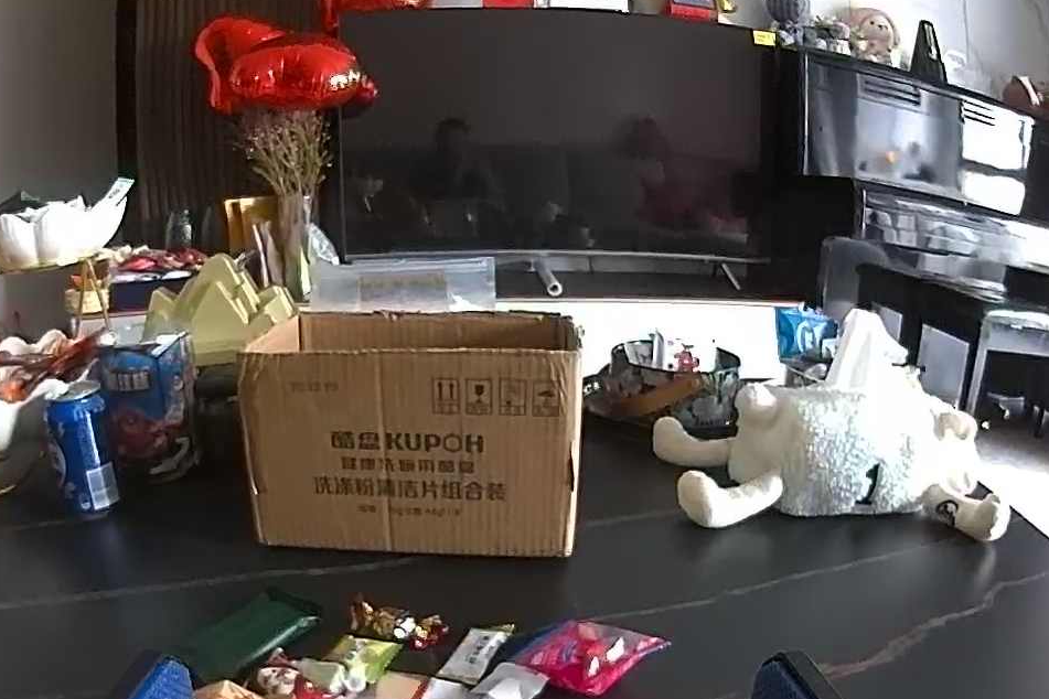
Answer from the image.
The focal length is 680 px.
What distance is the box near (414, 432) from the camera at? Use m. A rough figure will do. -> about 0.44m
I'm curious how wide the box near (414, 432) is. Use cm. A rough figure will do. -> about 23cm
